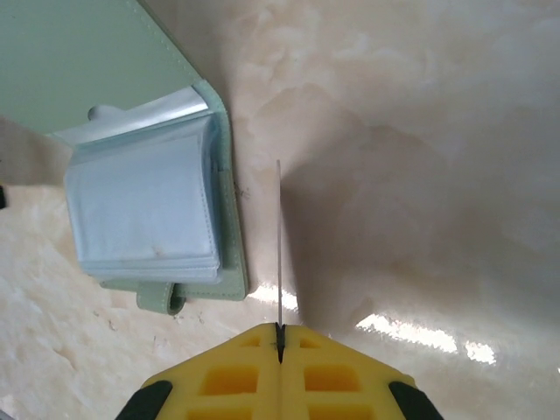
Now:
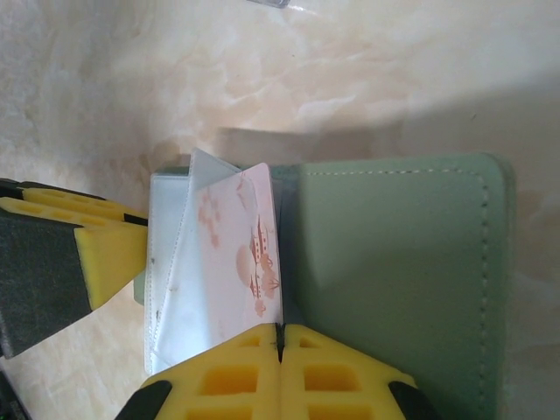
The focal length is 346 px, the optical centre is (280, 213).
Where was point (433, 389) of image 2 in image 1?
on the gripper
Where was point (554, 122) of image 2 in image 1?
out of view
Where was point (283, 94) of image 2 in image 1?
out of view
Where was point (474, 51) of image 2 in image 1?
out of view
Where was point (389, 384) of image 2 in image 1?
on the gripper
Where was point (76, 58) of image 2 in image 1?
out of view
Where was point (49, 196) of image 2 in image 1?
out of view
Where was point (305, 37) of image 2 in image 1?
out of view
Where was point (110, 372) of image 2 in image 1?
[9, 264]
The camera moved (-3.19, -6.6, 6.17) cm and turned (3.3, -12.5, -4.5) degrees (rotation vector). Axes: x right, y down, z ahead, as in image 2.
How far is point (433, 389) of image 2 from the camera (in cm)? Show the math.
In image 1: it moves with the camera, so can't triangulate
Depth by eye ~ 6.5 cm
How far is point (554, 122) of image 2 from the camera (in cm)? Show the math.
In image 1: out of view, so can't triangulate
Depth by eye ~ 7.5 cm
